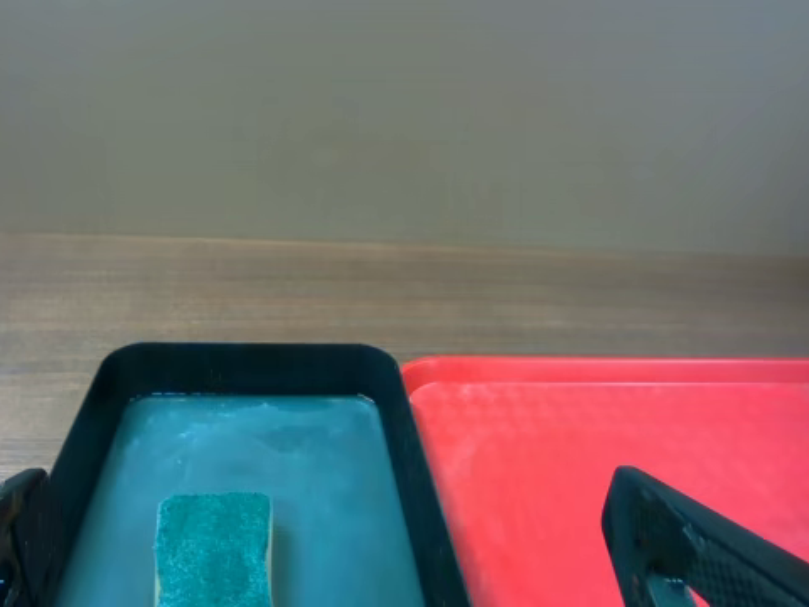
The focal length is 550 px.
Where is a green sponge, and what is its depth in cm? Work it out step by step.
Position in the image: (214, 528)
Edges: (155, 549), (270, 549)
Size in the image = 270 - 155 = 115 px
Physical size ~ 5.0 cm
Depth = focal length * physical size / size in the image = 550 * 5.0 / 115 = 23.9 cm
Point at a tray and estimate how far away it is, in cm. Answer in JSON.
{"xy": [745, 429], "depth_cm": 37.8}
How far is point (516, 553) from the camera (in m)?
0.281
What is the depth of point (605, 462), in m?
0.341
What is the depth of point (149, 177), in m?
0.575
